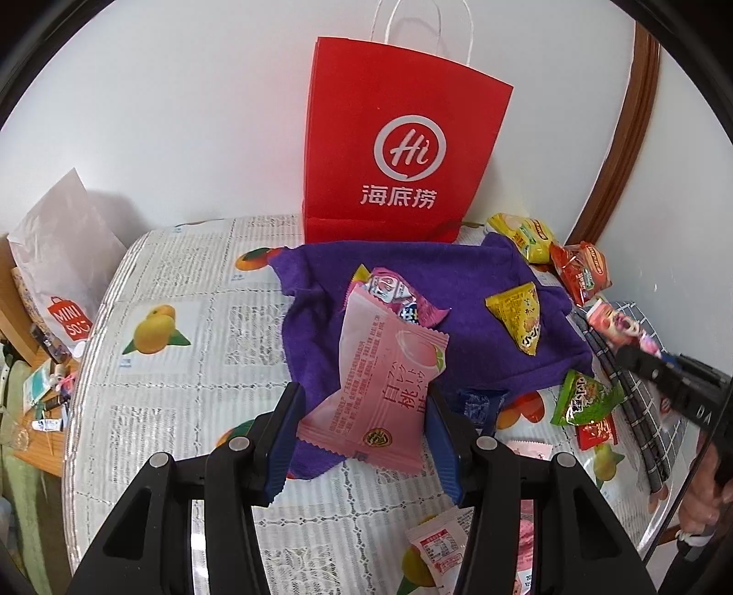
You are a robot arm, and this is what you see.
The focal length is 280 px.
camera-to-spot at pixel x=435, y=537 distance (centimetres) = 16.0
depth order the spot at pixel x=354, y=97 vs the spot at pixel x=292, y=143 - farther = spot at pixel x=292, y=143
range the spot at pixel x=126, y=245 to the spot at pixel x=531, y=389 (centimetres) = 65.0
